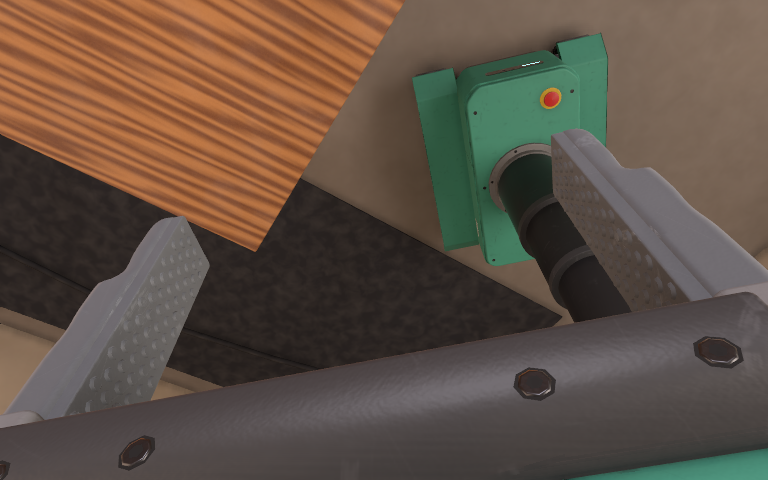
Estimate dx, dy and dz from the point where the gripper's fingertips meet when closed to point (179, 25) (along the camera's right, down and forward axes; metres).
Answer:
(-0.204, -0.208, 0.355)

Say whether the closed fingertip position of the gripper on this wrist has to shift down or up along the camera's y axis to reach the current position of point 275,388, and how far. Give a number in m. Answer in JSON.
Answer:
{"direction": "down", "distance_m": 0.031}

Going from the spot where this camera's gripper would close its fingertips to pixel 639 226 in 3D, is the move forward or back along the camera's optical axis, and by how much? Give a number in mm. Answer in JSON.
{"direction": "back", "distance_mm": 54}

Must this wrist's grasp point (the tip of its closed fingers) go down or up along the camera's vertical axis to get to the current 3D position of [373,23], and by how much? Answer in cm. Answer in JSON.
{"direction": "up", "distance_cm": 21.2}

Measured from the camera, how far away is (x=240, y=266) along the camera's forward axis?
161.3 centimetres

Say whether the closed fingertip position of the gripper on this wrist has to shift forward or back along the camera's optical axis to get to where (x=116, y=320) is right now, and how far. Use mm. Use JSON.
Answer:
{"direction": "back", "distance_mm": 40}

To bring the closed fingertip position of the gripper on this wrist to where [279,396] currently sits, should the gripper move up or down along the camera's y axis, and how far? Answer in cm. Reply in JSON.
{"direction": "down", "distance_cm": 3.2}

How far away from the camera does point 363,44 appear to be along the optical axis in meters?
0.523

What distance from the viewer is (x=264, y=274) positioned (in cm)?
163.4

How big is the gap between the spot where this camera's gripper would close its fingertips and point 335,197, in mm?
1348

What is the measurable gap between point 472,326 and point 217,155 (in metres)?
1.373

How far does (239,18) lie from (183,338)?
150.9cm

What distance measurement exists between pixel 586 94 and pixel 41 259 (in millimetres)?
1677

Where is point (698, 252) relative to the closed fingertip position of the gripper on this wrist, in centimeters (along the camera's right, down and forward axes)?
(6.0, 1.3, -6.5)

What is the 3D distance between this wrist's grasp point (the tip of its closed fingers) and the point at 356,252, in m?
1.449

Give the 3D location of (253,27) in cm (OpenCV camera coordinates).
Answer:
(-13.4, -21.8, 51.0)

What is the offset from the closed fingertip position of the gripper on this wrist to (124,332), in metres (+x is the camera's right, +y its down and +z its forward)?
(-0.054, 0.032, -0.039)

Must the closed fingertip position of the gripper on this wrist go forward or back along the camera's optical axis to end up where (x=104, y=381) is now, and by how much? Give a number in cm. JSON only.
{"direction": "back", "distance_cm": 4.9}

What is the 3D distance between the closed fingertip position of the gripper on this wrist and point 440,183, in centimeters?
120.5

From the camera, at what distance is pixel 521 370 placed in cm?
6.0
